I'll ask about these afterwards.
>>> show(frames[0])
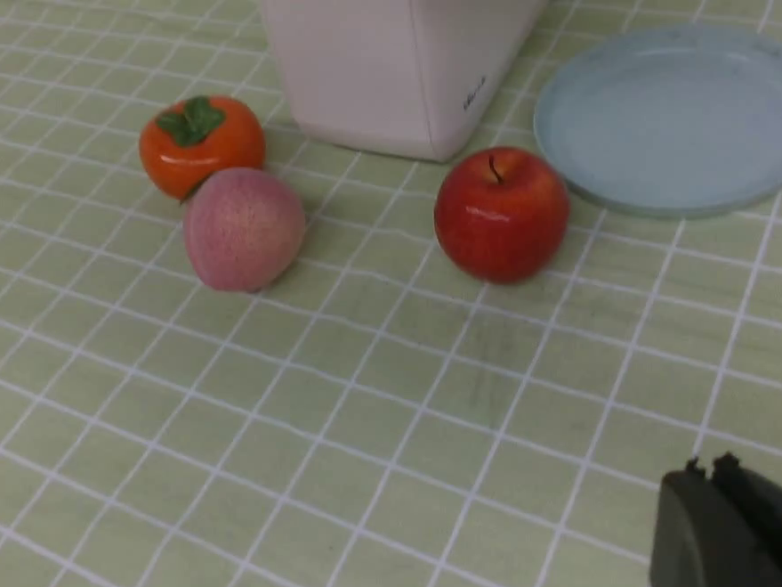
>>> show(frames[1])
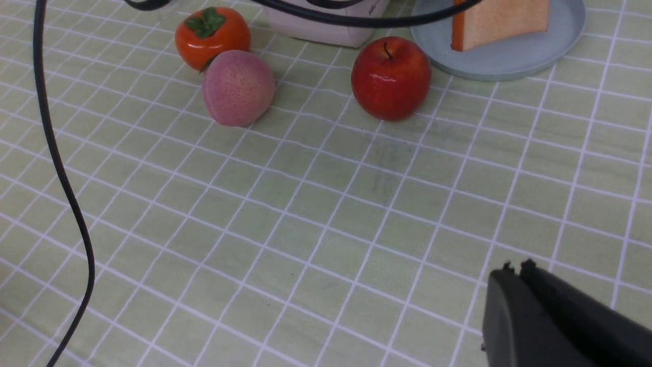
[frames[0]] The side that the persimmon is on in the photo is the left.
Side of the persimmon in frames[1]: left.
